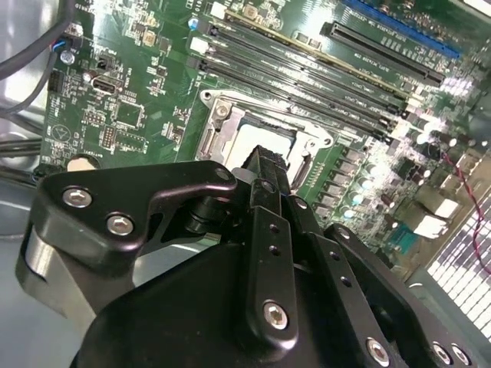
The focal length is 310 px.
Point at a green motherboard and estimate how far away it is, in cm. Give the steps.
Location: (358, 90)
Edges: (47, 103), (468, 128)
Apparent size = √((468 - 47)² + (128 - 103)²) = 422 px
Real size ≈ 30.7 cm
Distance = focal length · real size / apparent size = 310 · 30.7 / 422 = 22.6 cm
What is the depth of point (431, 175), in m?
0.25
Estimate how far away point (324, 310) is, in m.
0.08
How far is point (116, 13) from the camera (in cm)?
17.9
